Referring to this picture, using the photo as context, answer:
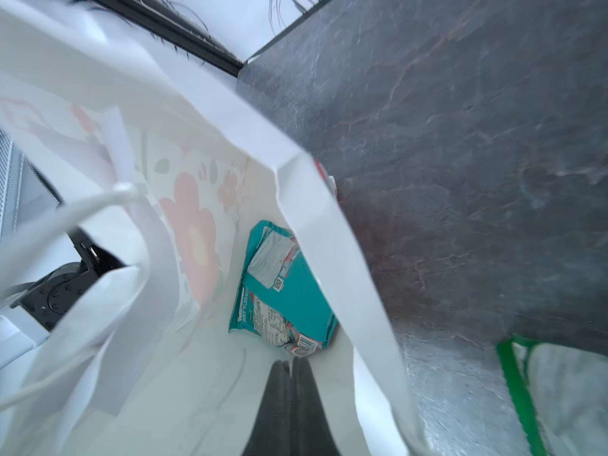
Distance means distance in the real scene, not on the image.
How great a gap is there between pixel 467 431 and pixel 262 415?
7.00 inches

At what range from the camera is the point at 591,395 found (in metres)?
0.114

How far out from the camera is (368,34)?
29.6 centimetres

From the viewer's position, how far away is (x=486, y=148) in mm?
190

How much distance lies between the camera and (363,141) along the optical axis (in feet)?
0.913

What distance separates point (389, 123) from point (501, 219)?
0.423 ft

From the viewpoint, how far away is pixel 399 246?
0.751 feet

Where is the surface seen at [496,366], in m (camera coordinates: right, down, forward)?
(0.121, 0.081, 0.168)

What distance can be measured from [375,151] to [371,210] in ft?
0.186

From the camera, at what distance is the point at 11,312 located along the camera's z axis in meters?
0.265

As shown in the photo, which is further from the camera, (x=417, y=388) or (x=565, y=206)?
(x=417, y=388)

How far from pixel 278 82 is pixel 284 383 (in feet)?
1.534

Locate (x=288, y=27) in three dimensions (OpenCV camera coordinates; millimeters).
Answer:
(-31, -355, 481)

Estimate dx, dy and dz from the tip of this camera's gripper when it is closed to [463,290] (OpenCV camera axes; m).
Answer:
(0.117, -0.009, 0.092)

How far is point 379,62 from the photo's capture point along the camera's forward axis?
0.910ft

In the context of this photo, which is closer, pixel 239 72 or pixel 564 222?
pixel 564 222

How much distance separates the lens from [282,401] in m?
0.072

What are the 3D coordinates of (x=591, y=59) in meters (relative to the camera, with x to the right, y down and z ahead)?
(0.165, -0.091, 0.156)

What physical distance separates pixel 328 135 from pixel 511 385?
0.272 meters

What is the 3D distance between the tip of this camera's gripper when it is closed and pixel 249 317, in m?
0.226

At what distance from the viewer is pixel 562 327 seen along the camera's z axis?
0.150m

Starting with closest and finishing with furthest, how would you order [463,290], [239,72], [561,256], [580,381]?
[580,381] < [561,256] < [463,290] < [239,72]

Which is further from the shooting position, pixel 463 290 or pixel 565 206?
pixel 463 290

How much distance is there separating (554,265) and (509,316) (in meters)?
0.037

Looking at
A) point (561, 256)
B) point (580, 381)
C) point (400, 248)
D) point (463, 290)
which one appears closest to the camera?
point (580, 381)

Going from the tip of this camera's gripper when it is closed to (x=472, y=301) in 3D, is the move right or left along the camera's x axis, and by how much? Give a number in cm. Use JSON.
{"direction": "right", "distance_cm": 12.0}

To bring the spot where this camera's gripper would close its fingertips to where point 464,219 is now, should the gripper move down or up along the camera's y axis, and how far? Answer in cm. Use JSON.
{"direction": "up", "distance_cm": 5.6}
